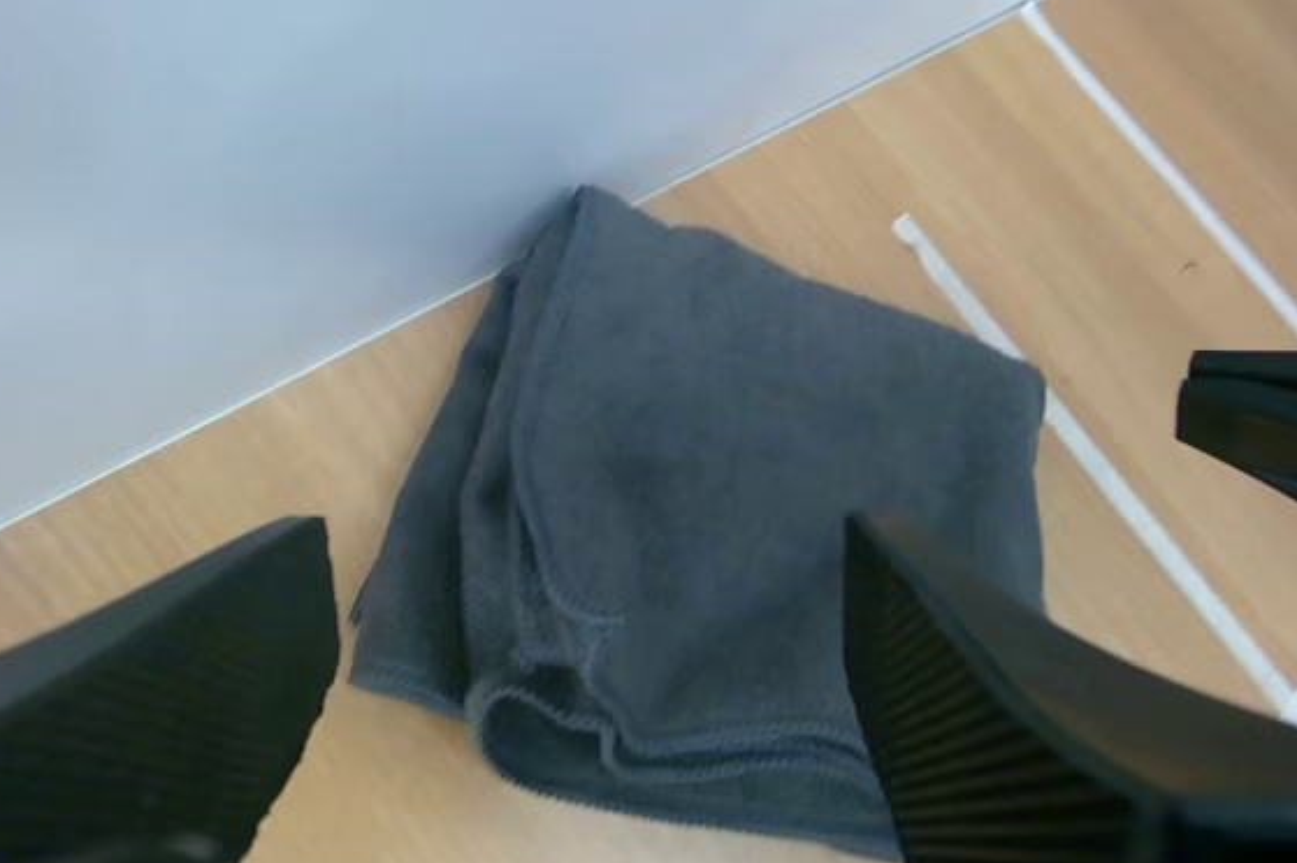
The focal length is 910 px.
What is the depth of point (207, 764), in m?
0.086
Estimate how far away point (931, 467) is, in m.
0.313
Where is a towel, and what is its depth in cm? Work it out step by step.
Location: (704, 518)
Endpoints: (615, 809), (831, 288)
Size in pixels = √((831 − 615)² + (809 − 288)²) = 564 px
Physical size ≈ 18.2 cm
Depth = focal length × physical size ÷ size in pixels = 910 × 18.2 ÷ 564 = 29.4 cm
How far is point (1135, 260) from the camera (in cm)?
41.5
